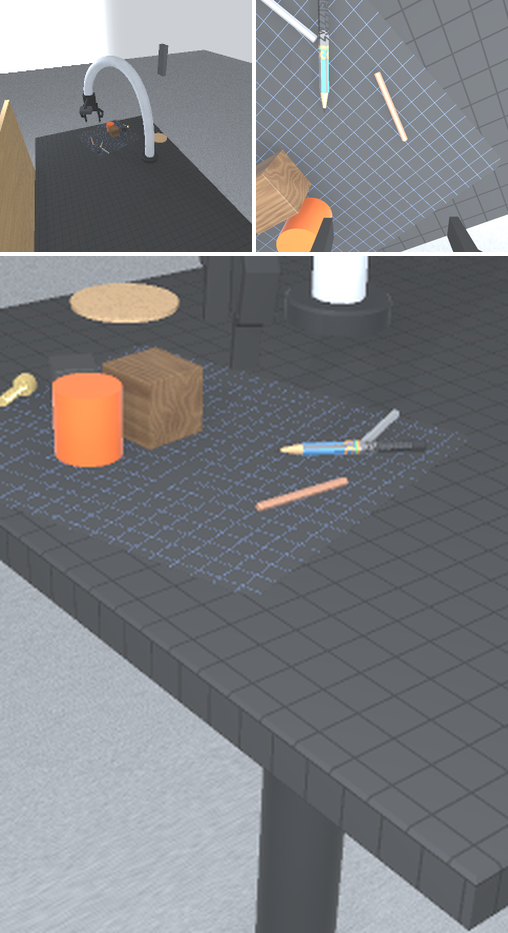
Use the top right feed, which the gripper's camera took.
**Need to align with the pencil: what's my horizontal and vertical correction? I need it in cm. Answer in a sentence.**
In the plane perpendicular to the gripper's axis, the tool must move to align with the pencil by 5.2 centimetres to the left and 10.3 centimetres up.

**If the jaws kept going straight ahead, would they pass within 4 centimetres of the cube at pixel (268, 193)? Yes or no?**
No

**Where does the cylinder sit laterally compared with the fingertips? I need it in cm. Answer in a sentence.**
In the left-right direction, the cylinder is displaced from the claw by 7.6 centimetres to the left.

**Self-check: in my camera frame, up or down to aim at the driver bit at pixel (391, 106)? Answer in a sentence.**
In the wrist camera image, pointing straight at the driver bit at pixel (391, 106) requires the gripper to move up.

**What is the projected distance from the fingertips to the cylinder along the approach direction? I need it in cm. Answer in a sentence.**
Along where the gripper points, the separation between its tips and the cylinder is 5.9 centimetres.

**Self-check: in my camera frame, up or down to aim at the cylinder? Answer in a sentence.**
To face the cylinder head-on, the arm should shift in its camera frame down.

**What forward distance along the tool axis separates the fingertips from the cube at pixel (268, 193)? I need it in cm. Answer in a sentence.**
In the pointing direction, the distance still to close between the jaws and the cube at pixel (268, 193) is 5.7 centimetres.

